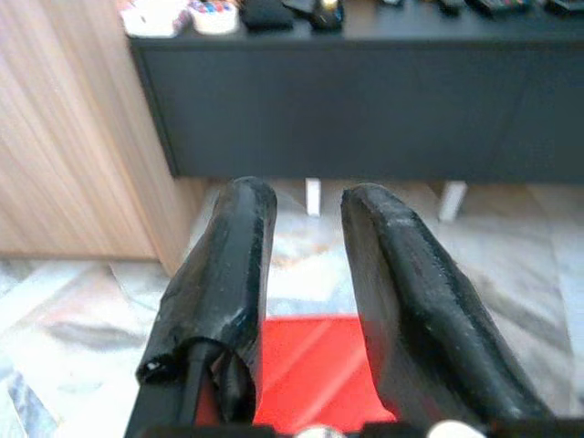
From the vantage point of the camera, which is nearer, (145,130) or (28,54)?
(28,54)

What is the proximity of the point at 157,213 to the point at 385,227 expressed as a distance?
2.880ft

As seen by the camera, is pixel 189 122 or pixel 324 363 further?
pixel 189 122

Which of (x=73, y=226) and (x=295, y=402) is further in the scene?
(x=73, y=226)

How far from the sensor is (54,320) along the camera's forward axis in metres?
0.912

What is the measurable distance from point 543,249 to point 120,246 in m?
1.115

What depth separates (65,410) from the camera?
76.4 centimetres

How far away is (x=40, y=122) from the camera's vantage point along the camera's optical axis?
670 mm

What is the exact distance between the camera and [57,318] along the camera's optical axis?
917mm

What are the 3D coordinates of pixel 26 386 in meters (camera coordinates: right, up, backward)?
(-0.578, -0.377, -0.803)

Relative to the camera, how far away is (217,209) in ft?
0.263

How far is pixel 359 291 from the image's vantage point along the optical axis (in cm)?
8.8

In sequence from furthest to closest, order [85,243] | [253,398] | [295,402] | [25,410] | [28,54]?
[85,243], [25,410], [28,54], [295,402], [253,398]

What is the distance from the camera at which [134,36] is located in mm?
723

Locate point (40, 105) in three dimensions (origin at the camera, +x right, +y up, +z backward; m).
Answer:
(-0.438, 0.188, -0.643)

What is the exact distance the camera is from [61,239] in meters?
0.911

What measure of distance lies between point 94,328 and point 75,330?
0.153ft

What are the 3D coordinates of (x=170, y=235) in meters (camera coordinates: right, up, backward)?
(-0.313, -0.058, -0.952)

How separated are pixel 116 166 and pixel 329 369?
595mm

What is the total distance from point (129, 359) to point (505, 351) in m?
0.922

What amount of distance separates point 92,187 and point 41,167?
10.1cm

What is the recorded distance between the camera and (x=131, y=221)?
2.769 ft

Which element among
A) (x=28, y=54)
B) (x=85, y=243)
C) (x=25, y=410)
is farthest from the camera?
(x=85, y=243)
